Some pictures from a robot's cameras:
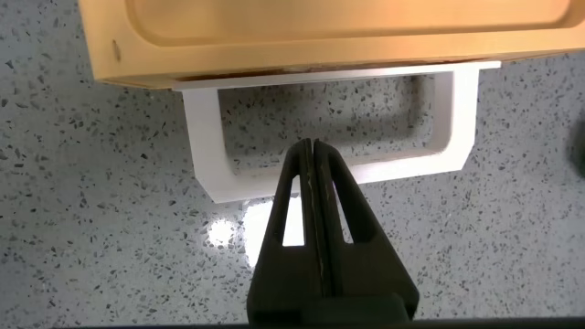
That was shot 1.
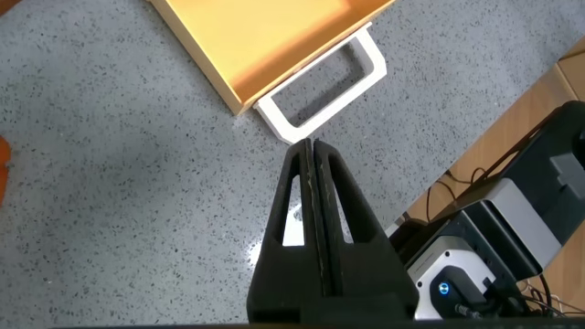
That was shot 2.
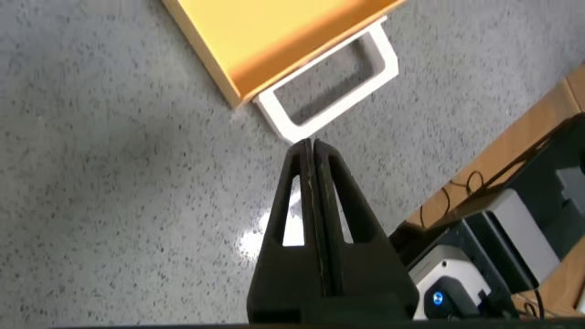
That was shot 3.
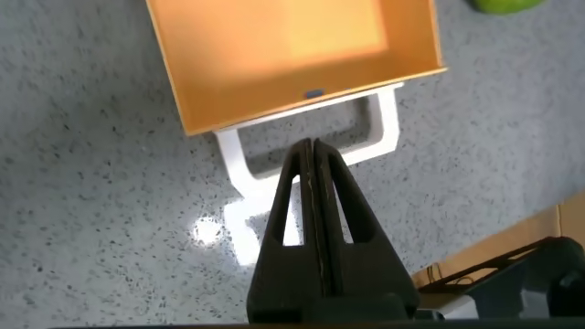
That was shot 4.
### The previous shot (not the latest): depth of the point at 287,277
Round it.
I'd estimate 7 cm.

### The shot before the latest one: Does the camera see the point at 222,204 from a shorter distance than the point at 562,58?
yep

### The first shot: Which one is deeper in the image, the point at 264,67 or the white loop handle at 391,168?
The white loop handle at 391,168 is the farther one.

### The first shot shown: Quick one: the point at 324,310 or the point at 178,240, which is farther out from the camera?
The point at 178,240 is further away.

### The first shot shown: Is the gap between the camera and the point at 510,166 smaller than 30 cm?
yep

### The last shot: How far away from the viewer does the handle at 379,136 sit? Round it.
The depth is 25 cm.

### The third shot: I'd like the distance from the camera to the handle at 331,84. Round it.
It's about 32 cm away.

